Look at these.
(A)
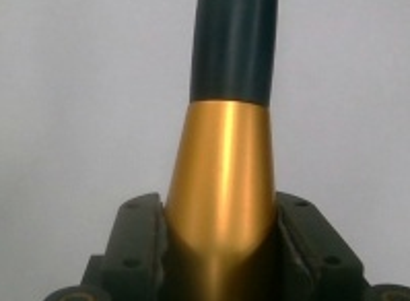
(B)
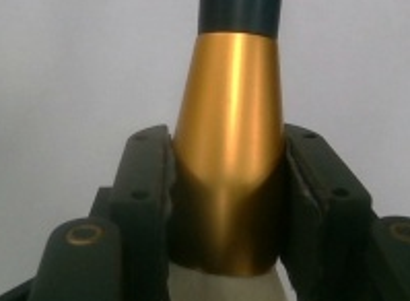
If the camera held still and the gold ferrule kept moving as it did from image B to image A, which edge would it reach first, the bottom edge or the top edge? the bottom edge
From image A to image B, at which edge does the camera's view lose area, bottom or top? top
